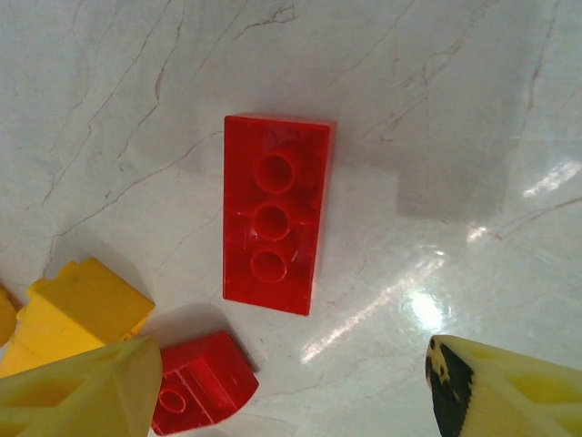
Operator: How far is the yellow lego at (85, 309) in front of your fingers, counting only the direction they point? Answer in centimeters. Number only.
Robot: 4.5
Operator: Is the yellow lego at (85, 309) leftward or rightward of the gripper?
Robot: left
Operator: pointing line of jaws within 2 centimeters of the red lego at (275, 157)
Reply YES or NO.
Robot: NO
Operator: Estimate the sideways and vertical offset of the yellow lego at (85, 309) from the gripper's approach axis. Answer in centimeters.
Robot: left: 8.4 and down: 2.4
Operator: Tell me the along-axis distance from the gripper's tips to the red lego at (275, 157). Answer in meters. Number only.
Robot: 0.037
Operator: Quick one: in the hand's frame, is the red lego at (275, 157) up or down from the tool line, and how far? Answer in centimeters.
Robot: up: 4.2
